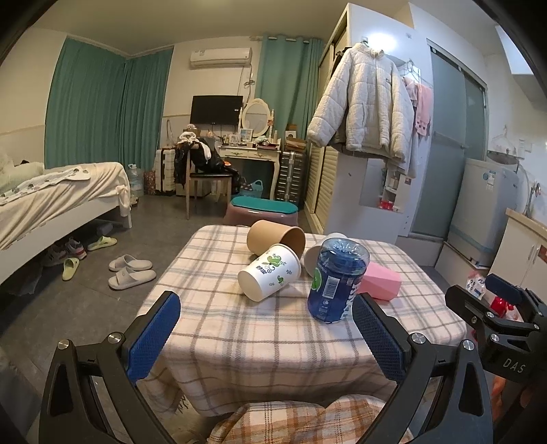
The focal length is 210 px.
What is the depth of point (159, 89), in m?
2.429
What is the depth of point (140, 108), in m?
2.548
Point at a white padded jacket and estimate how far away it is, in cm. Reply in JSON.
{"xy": [362, 99], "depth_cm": 90.9}
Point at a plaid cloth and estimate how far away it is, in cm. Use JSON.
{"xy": [273, 328], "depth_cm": 26.3}
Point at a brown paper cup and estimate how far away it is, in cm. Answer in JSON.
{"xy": [275, 239], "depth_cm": 36.5}
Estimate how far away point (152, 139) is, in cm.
275.5
